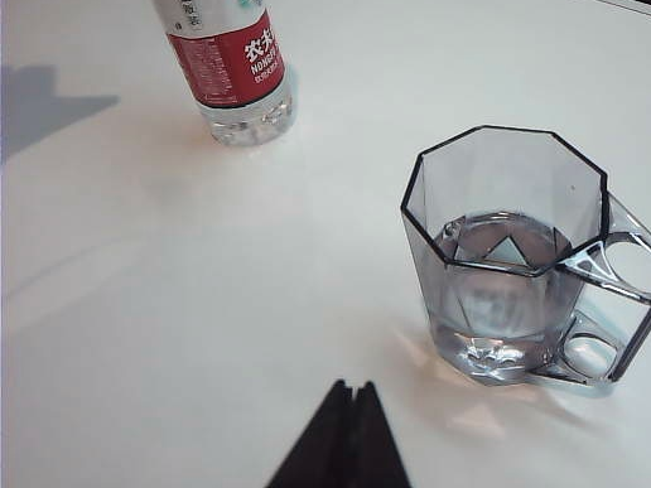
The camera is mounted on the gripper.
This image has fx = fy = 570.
finger-to-mug gap: 0.191 m
